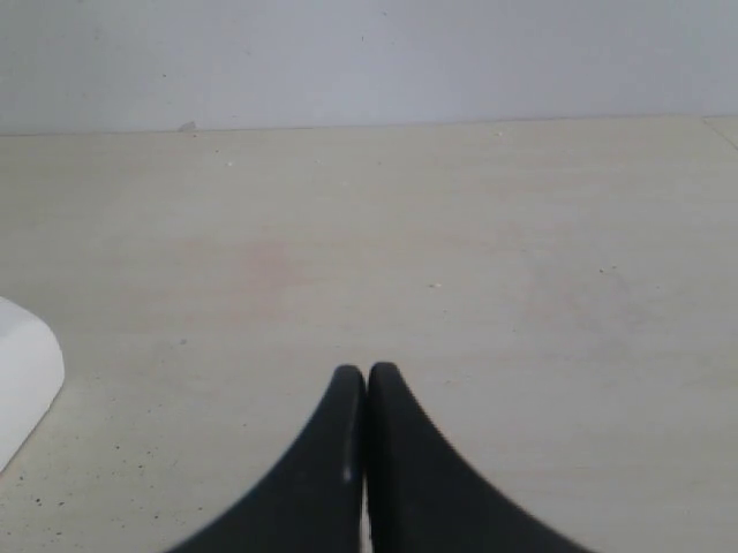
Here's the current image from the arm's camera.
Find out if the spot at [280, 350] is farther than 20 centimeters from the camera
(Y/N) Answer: Y.
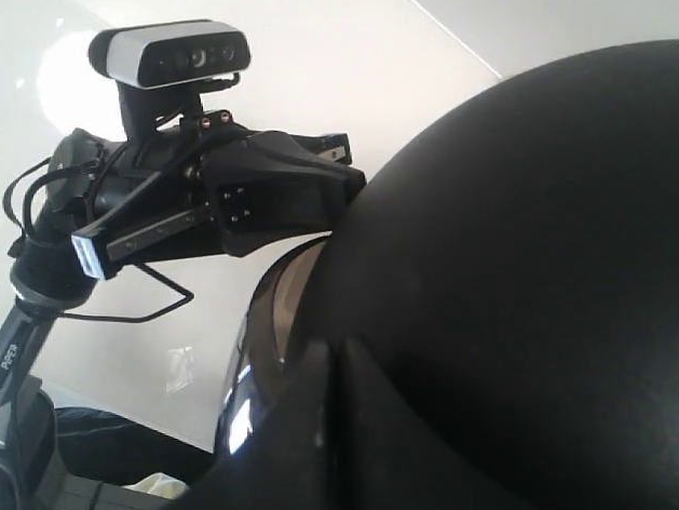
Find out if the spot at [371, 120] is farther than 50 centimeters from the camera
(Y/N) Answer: Y.
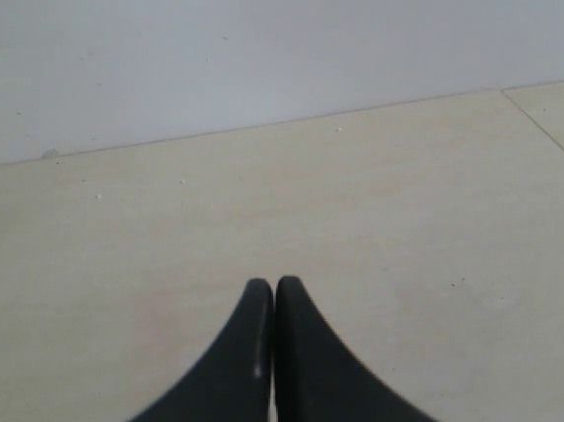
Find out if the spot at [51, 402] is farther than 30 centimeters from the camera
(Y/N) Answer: Y.
